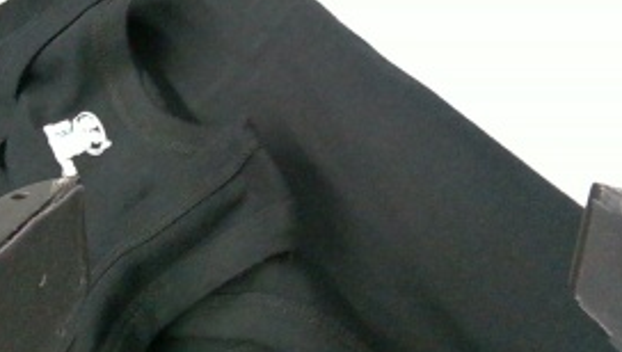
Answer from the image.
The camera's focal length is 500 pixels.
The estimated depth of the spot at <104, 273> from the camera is 17.8 centimeters.
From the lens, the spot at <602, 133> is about 19.5 centimeters away.
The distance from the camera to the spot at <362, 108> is 21.1 centimeters.
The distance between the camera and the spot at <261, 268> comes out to 18.4 centimeters.
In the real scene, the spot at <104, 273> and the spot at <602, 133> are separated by 19.3 centimeters, point to point.
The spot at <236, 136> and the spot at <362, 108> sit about 5.8 centimeters from each other.
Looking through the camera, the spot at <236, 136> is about 18.5 centimeters away.
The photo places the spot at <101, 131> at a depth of 21.7 centimeters.
